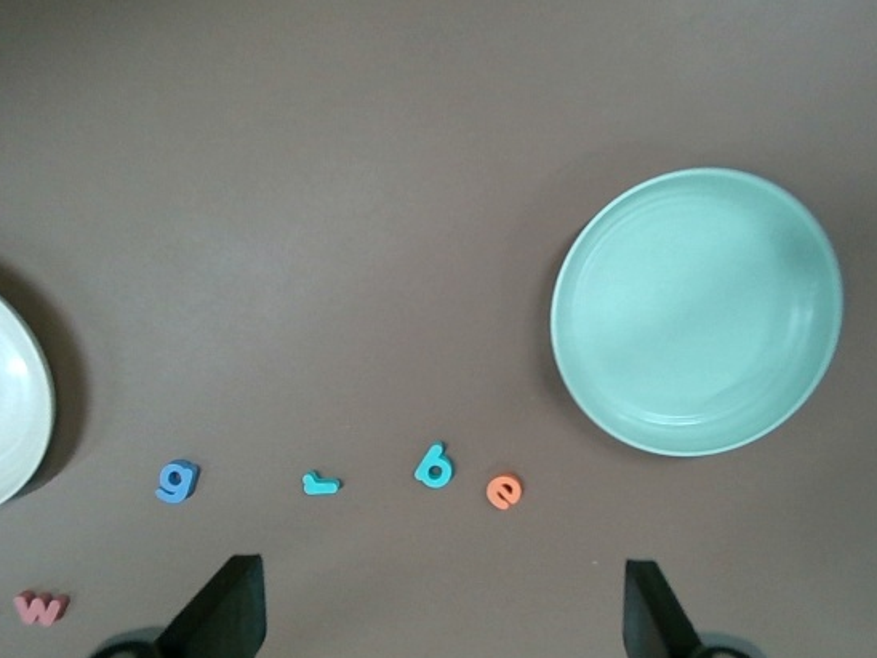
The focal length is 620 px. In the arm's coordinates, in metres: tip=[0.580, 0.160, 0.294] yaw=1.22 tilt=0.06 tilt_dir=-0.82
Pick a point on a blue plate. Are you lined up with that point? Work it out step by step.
Blue plate: at (698, 304)
Spot straight below the gripper: (483, 361)
Gap right in the picture ≈ 0.154 m
Gap up in the picture ≈ 0.040 m
Picture right, in the arm's axes = (cos(yaw), sin(yaw)) = (cos(1.22), sin(1.22)) = (0.344, 0.939)
Picture up, in the arm's axes = (-sin(yaw), cos(yaw)) = (-0.939, 0.344)
Move = gap right × picture right + gap up × picture up = 0.154 × (0.344, 0.939) + 0.040 × (-0.939, 0.344) = (0.015, 0.158) m
Target = tip + move = (0.580, 0.160) + (0.015, 0.158) = (0.595, 0.318) m
Length of the move = √(0.015² + 0.158²) = 0.159 m
Lined up (within 0.02 m)? 0.159 ≥ 0.02, so no
